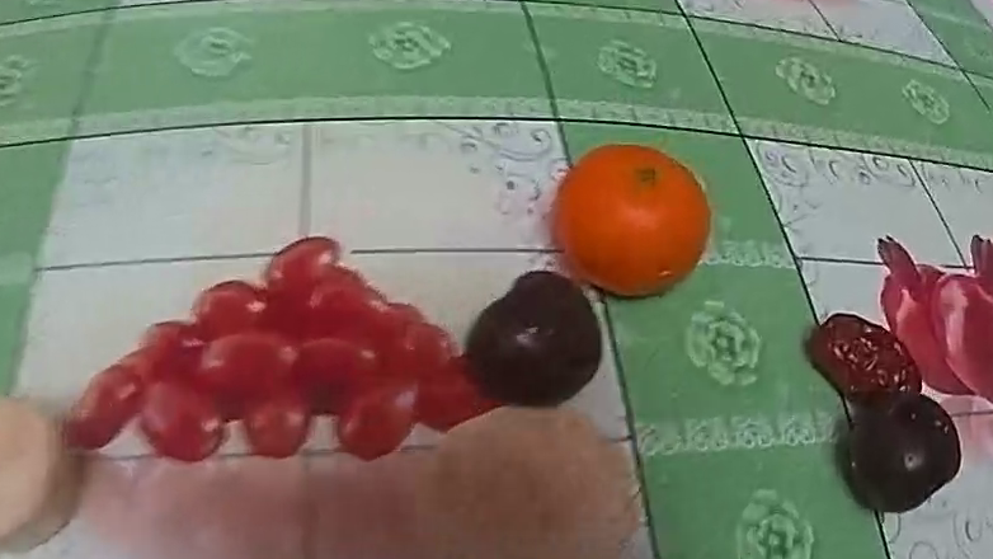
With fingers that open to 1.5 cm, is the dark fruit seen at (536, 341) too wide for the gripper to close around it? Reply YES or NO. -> YES
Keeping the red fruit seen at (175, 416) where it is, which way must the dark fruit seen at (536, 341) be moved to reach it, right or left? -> left
